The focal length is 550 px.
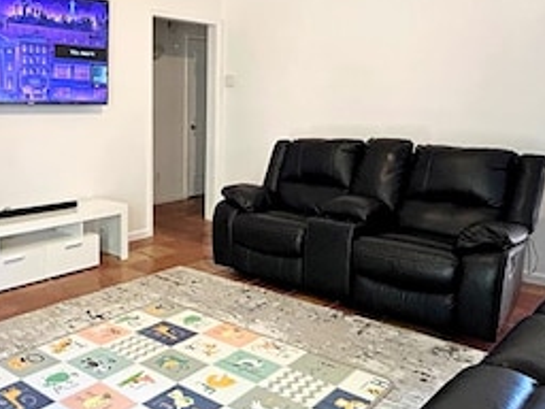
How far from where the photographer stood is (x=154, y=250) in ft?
14.8

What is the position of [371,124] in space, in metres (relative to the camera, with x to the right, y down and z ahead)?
(0.75, -0.67, 4.79)

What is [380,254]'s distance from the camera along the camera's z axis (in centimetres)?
337

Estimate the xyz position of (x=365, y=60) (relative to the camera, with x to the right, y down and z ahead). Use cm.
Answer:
(71, -120, 475)

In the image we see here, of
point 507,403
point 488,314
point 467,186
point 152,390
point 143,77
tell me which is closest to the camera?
point 507,403

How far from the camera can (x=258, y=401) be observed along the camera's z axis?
238 cm

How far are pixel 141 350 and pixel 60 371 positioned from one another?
0.42 meters

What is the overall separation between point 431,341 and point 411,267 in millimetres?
393

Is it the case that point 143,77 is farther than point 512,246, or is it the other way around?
point 143,77

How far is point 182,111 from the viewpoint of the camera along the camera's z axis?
21.6ft

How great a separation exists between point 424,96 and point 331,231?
161 cm

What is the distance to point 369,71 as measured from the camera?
4.74 meters

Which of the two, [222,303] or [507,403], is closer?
[507,403]

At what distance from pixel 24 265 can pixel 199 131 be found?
12.1 ft

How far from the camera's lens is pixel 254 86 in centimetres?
538

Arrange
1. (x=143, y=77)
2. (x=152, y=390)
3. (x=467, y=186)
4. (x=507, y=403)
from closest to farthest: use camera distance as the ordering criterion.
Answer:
1. (x=507, y=403)
2. (x=152, y=390)
3. (x=467, y=186)
4. (x=143, y=77)

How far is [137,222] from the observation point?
4797mm

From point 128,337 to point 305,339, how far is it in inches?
36.4

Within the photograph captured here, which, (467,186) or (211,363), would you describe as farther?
(467,186)

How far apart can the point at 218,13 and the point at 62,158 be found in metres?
2.30

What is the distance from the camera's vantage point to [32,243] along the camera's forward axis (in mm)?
3609

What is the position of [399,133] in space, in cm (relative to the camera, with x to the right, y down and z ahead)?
(94, -59, 467)

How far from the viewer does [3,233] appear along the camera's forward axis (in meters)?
3.22
